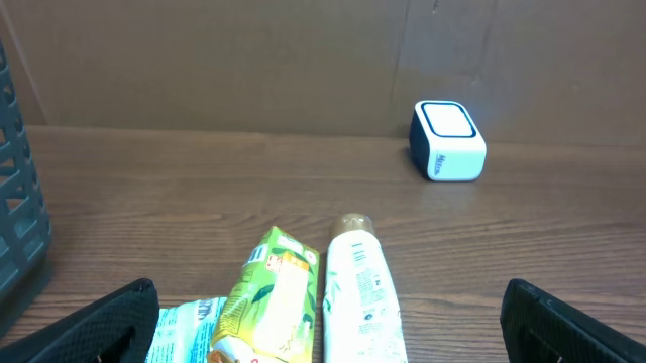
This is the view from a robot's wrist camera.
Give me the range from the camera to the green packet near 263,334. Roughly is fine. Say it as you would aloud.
Nine inches
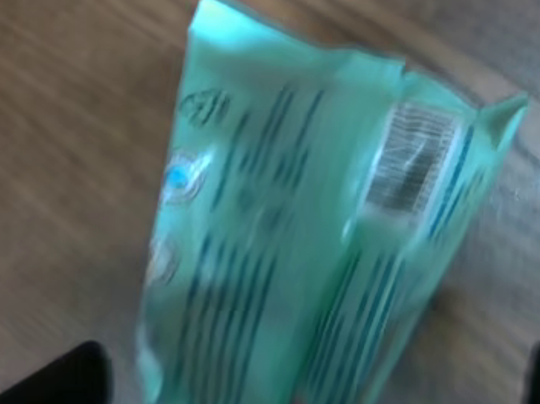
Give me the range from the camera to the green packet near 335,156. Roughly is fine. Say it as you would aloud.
Four inches
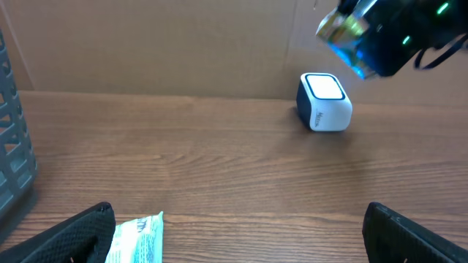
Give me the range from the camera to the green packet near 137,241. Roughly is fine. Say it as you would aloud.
Nine inches
